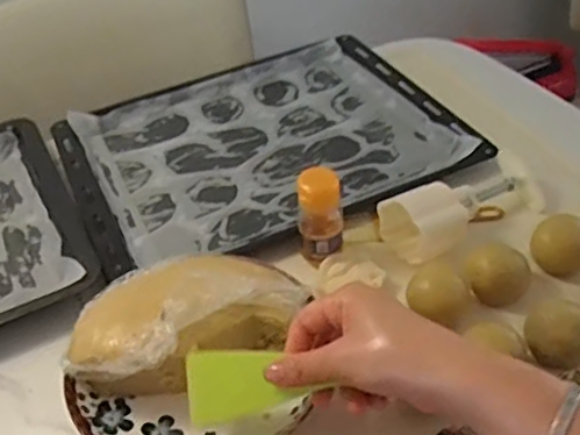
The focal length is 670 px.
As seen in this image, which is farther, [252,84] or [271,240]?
[252,84]

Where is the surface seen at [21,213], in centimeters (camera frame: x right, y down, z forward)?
(-26.8, -0.4, 66.5)

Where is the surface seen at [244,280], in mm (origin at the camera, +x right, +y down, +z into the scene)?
(-33, 46, 491)

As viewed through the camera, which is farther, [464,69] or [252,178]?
[464,69]

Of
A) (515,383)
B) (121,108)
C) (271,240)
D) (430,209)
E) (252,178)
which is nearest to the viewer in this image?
(515,383)

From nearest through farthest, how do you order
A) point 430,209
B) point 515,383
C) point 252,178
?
point 515,383 → point 430,209 → point 252,178

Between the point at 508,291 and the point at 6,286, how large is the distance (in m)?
0.43

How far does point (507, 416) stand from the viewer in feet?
1.18

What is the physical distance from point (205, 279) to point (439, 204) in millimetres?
207

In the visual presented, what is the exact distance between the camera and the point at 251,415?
46.9 centimetres

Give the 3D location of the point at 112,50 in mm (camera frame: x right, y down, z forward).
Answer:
(-246, -231, 925)

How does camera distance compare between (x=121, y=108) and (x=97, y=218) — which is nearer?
(x=97, y=218)

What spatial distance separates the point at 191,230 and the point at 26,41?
1.403 feet

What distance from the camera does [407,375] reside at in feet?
1.28

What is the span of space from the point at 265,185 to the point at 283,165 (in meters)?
0.04

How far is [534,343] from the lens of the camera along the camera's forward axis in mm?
484

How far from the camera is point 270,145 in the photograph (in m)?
0.73

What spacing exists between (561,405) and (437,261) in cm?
20.2

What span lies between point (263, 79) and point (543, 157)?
332mm

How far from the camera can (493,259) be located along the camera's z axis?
0.53m

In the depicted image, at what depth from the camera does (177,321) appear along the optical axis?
1.525ft

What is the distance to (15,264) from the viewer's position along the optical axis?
0.61 metres

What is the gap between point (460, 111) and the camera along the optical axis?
754 mm
